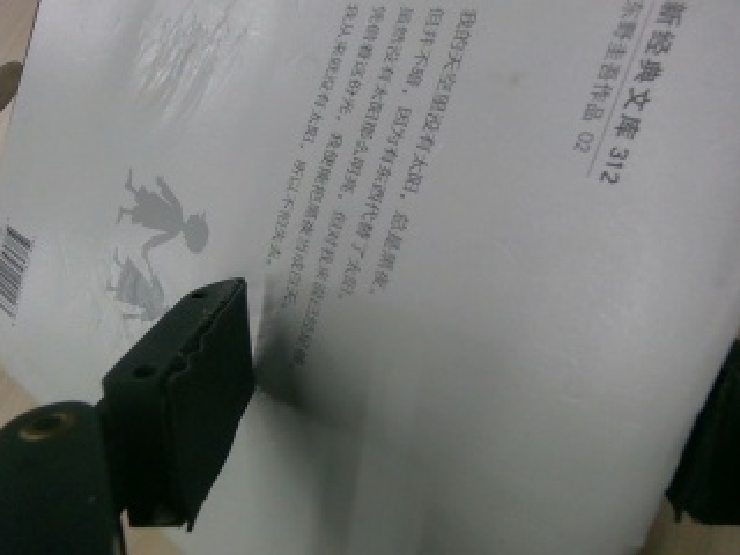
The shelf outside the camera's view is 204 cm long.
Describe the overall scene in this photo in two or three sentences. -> A pale grey-white book cover with Chinese text fills most of the view, seen at a tilt. It has a silhouette of two small figures holding hands and part of a barcode at the left edge. Dark gripper fingers reach in from the lower left and the right edge, and bits of a light tan surface show at the corners.
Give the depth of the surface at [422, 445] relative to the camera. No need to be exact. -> 8 centimeters
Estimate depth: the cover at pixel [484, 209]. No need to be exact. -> 7 centimeters
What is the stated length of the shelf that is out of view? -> The shelf is 204 cm long.
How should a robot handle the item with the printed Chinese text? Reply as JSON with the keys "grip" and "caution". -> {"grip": "hold it by opposite edges with gentle, even pressure", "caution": "avoid creasing or scratching the cover"}
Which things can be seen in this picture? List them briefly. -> A book, dark gripper fingers, a light tan surface
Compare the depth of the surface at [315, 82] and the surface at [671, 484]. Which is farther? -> the surface at [315, 82]
